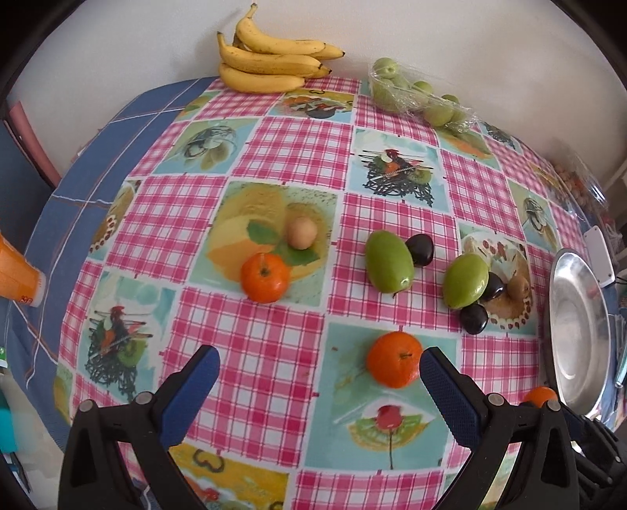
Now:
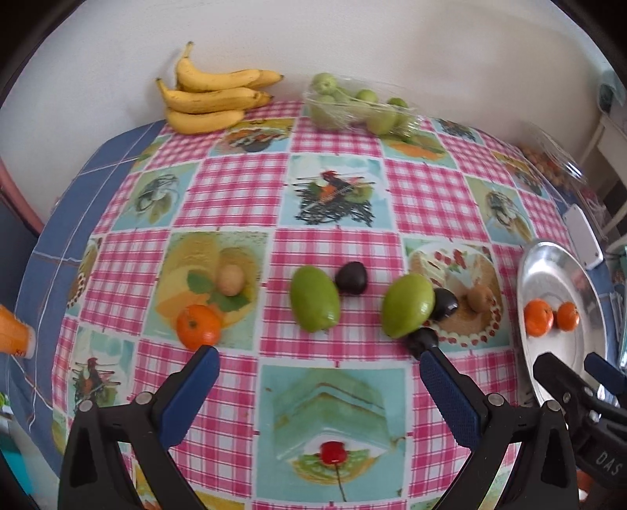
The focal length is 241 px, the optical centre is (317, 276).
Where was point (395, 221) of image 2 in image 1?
[451, 207]
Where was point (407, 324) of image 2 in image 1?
[467, 297]
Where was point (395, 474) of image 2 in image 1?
[440, 441]
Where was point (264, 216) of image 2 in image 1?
[332, 179]
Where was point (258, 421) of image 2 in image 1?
[319, 382]
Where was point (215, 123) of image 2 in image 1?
[274, 85]
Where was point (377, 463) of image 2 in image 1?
[427, 429]
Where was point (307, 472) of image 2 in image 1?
[362, 437]
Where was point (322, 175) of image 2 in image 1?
[386, 151]
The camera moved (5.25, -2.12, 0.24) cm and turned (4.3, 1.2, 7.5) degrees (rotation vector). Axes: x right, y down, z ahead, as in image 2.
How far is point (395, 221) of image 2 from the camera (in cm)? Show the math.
Same point in image 1: (451, 207)
Lens distortion: too large to triangulate
Depth ≈ 23.5 cm
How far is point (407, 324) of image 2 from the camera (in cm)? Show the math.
Same point in image 1: (467, 297)
Lens distortion: too large to triangulate
Depth ≈ 16.2 cm
